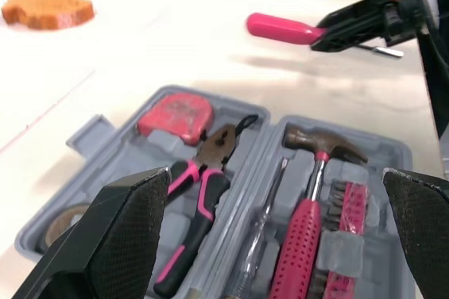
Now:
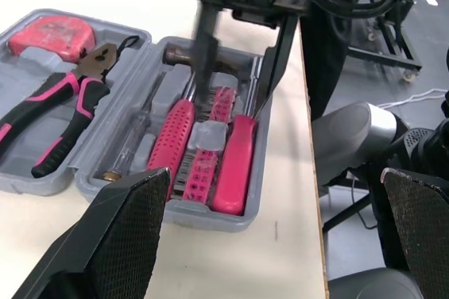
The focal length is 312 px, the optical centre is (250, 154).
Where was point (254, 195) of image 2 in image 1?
out of view
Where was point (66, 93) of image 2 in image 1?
[187, 186]
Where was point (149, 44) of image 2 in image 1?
[268, 124]
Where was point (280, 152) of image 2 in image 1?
hidden
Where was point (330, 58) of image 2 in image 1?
[440, 104]
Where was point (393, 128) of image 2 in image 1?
out of view
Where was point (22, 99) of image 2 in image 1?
hidden
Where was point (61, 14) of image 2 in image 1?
[184, 91]
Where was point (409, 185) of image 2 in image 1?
on the gripper
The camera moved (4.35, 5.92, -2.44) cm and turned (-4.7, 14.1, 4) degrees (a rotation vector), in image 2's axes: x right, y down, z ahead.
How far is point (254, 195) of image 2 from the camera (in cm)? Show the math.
In image 1: out of view, so can't triangulate
Estimated depth ≈ 21.1 cm
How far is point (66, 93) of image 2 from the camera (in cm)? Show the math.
In image 1: (187, 186)
Lens distortion: small
Without the rotation = (187, 186) rotated by (4.7, -14.1, -4) degrees = (104, 169)
Disparity in y = 169 - 93 = 76 px
Pixels from centre = 169 - 154 = 15 px
Depth = (focal length · move down - pixels from centre · move ahead) / disparity = (312 · 5.92 - 15 · (-2.44)) / 76 = (1847.04 - (-36.6)) / 76 = 1883.64 / 76 = 24.8 cm
